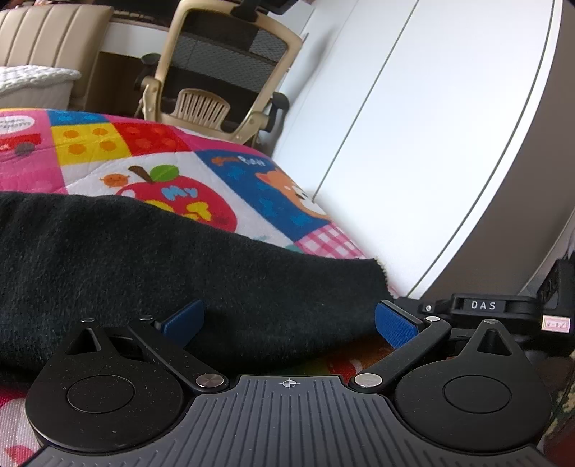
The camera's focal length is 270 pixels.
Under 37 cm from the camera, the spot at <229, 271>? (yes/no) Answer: yes
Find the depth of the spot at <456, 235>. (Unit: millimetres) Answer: 317 mm
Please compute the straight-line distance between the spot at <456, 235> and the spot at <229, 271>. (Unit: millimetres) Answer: 302 mm
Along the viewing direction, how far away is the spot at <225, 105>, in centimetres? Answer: 87.7 cm
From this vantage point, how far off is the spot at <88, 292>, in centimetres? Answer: 11.4 cm
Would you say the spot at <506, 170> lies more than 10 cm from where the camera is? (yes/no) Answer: yes
